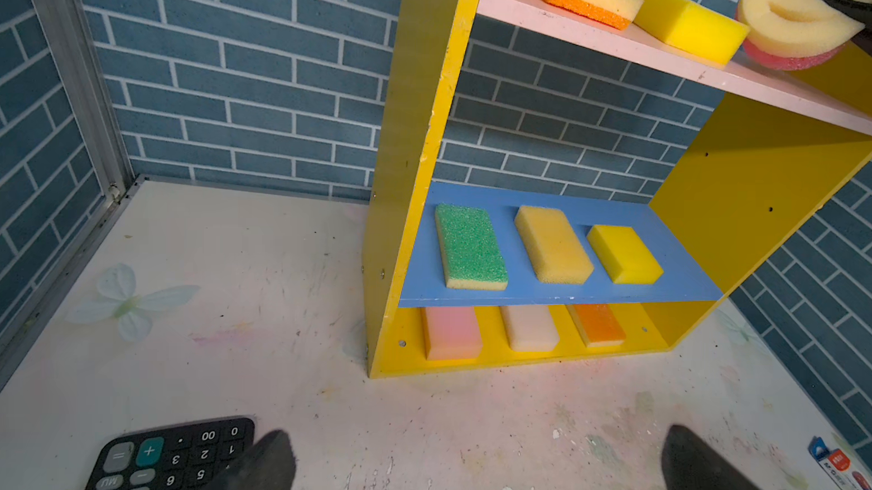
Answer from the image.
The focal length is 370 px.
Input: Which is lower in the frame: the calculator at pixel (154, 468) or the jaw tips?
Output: The calculator at pixel (154, 468) is lower in the frame.
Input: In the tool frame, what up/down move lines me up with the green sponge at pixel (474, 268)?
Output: Move the gripper 13.6 cm down.
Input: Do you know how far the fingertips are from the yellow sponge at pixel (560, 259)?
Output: I estimate 37.9 cm.
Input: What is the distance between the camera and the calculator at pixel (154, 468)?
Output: Maybe 33.2 cm.
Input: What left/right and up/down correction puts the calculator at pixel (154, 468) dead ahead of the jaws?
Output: Shift it 28.0 cm left and 23.9 cm down.
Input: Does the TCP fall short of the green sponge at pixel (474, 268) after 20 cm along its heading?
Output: Yes.
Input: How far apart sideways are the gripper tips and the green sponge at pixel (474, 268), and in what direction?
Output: Something like 0.6 cm right.
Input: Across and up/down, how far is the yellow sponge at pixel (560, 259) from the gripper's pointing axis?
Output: Shift 11.1 cm right and 15.1 cm down.
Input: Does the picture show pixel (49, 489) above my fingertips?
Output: No.
